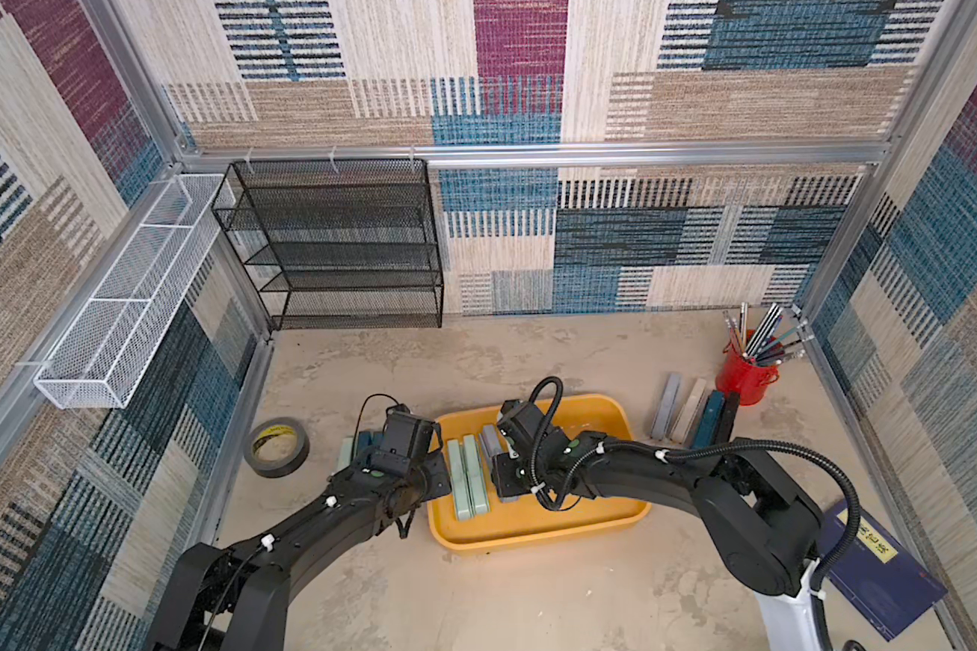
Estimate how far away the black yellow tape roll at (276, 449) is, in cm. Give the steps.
Edge pixels: (244, 449), (308, 449)
Physical span ≈ 11.6 cm
Apparent span = 308 - 244 = 64 px
Focal length ≈ 570 px
Depth = focal length × physical span / apparent span = 570 × 11.6 / 64 = 103.3 cm
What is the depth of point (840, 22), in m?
0.82
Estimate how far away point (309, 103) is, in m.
0.90
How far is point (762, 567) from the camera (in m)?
0.52
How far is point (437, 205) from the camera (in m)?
1.06
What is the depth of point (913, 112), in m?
0.90
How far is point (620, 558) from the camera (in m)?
0.90
